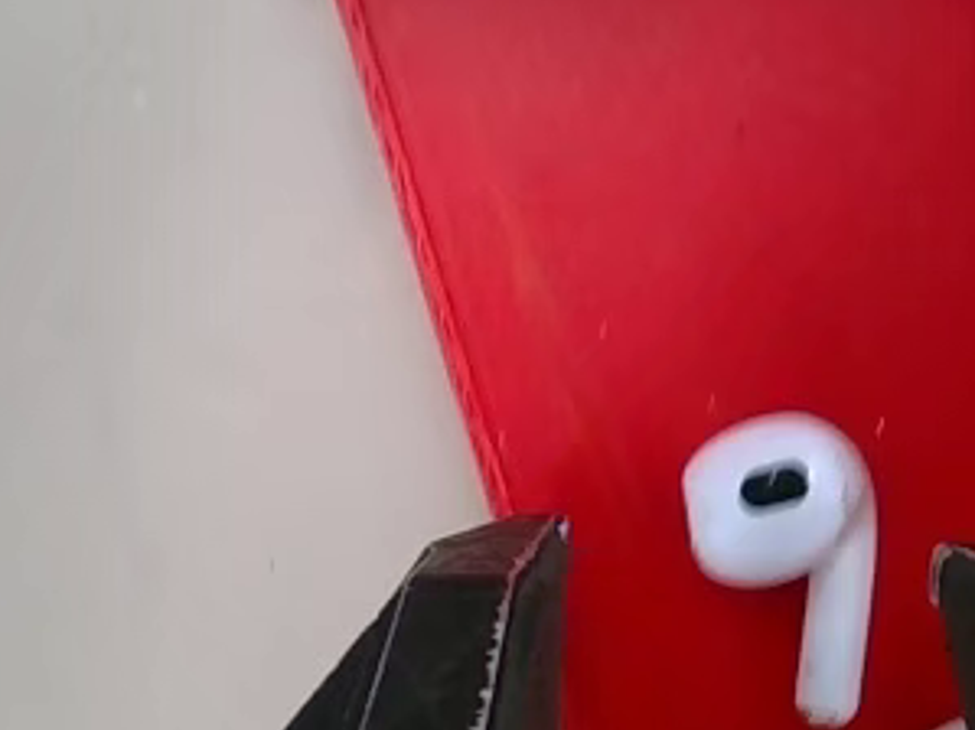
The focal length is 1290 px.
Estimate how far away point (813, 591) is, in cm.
12.7
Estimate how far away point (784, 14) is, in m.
0.13
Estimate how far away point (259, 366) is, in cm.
12.9
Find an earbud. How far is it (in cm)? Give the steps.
Position in the image: (777, 493)
Edges: (719, 582), (874, 560)
Span in the image = √((874 - 719)² + (582 - 560)²) = 157 px
Real span ≈ 1.6 cm
Distance from the camera = focal length × real span / span in the image = 1290 × 1.6 / 157 = 13.1 cm
